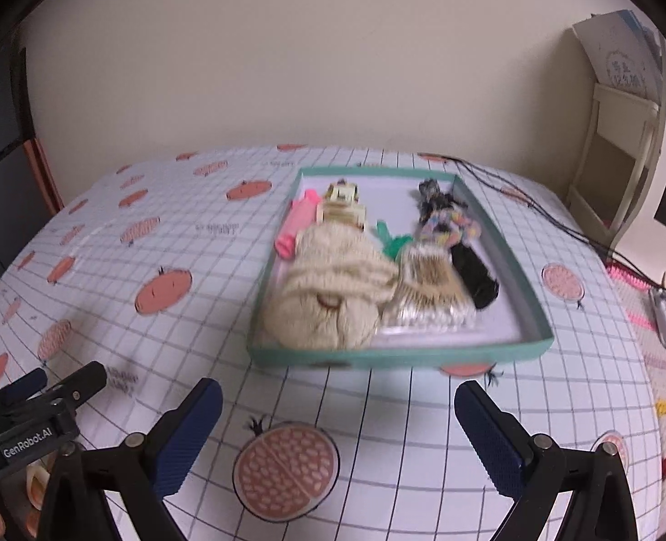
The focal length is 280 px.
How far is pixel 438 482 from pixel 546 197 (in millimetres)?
529

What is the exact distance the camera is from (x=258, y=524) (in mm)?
108

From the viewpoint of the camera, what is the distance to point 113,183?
1.890 ft

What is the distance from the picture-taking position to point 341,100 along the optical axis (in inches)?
20.48

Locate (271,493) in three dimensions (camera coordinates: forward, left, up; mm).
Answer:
(125, 38, -132)

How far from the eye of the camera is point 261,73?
1.672 feet

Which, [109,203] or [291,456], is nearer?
[291,456]

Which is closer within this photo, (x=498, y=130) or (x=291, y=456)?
(x=291, y=456)

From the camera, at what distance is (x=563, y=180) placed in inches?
18.43

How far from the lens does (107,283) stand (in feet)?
0.885

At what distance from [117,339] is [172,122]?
26.89 inches

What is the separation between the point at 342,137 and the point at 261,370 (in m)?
0.534

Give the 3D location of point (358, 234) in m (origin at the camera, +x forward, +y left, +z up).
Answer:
(0.225, -0.020, 0.029)

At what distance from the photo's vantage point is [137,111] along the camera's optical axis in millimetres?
610

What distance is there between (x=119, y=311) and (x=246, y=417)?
0.198 metres

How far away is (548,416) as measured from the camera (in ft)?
0.470

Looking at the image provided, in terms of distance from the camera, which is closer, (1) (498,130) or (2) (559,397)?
(2) (559,397)

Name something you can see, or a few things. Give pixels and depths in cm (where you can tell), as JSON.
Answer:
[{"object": "black toy car", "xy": [474, 271], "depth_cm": 22.0}, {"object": "pink roller", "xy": [297, 221], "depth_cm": 26.4}, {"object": "black cable", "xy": [553, 223]}, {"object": "teal-rimmed tray", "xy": [399, 358], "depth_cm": 17.4}, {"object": "cream hair clip", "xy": [342, 207], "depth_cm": 27.6}]
